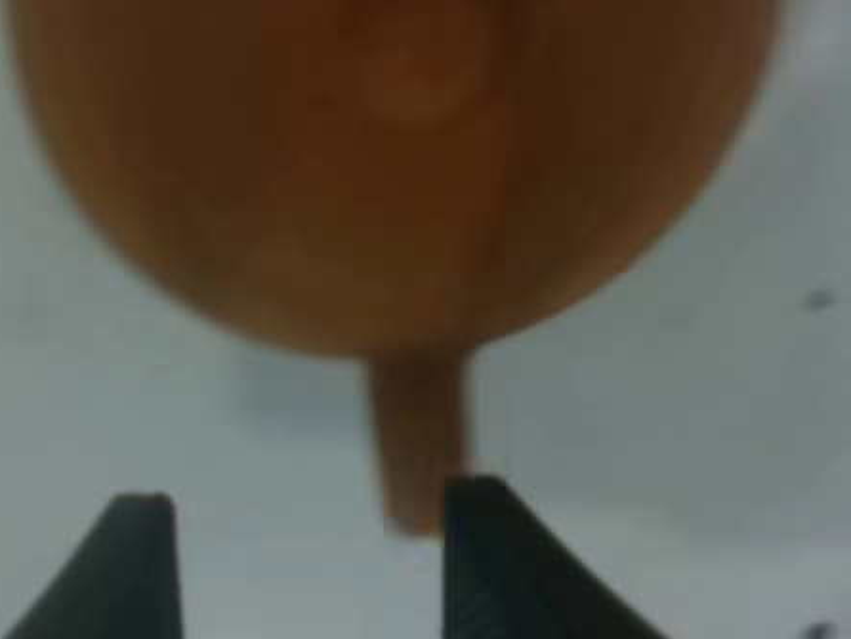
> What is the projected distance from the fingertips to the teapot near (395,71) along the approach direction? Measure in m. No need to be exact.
0.08 m.
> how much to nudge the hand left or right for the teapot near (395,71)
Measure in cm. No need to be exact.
Right by 2 cm.
